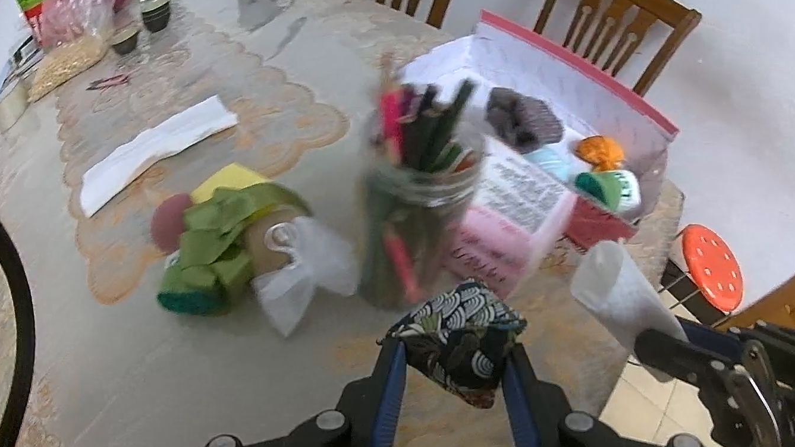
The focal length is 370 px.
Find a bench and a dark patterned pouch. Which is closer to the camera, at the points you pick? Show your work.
Bench: at (168, 387), depth ~ 18.3 cm
Dark patterned pouch: at (456, 343), depth ~ 11.6 cm
Depths: 11.6 < 18.3
Closer to the camera: dark patterned pouch
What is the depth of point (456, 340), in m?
0.116
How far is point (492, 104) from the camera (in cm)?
33.5
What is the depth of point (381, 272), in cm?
21.5
